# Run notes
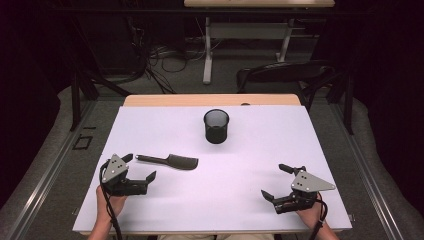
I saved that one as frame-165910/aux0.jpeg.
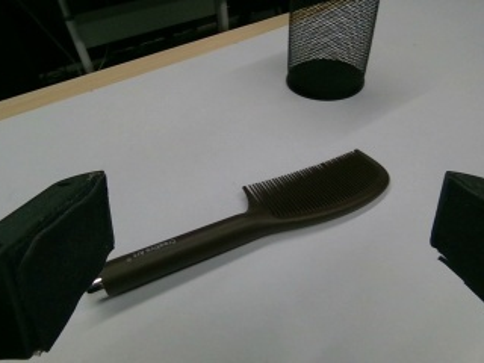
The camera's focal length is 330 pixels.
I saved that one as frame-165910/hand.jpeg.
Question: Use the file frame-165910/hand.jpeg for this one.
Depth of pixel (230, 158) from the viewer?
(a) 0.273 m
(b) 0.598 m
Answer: a

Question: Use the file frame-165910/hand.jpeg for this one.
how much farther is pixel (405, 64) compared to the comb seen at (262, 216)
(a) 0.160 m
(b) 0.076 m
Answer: a

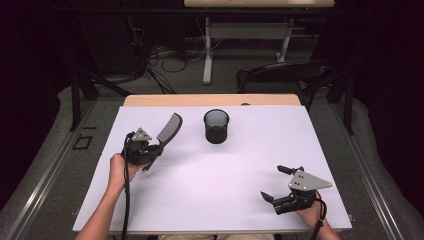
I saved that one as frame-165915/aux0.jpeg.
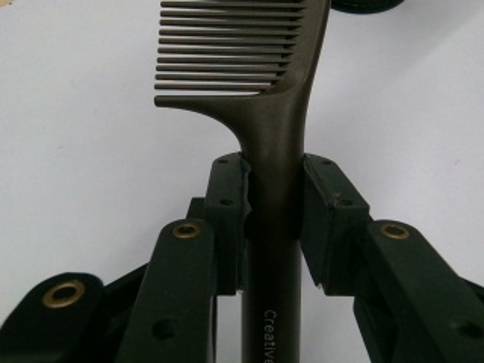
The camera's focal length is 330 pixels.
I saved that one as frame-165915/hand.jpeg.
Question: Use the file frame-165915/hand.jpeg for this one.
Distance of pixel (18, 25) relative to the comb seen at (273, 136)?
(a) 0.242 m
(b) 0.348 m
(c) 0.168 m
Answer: a

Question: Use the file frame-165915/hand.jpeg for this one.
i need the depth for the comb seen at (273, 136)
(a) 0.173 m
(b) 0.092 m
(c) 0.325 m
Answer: b

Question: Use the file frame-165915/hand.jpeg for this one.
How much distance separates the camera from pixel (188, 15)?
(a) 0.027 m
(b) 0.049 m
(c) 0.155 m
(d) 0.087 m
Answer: d

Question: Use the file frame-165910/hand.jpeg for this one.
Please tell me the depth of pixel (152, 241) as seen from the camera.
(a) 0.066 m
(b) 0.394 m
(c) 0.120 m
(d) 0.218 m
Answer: d

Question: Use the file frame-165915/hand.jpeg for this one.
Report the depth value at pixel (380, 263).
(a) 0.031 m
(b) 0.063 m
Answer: b

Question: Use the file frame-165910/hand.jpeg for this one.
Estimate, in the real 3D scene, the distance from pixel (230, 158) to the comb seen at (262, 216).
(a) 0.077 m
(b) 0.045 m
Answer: a

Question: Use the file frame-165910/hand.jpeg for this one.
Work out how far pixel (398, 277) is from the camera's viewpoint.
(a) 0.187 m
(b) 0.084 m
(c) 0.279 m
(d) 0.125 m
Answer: a

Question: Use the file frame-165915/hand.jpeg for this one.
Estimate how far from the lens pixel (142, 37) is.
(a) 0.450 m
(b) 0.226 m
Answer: b

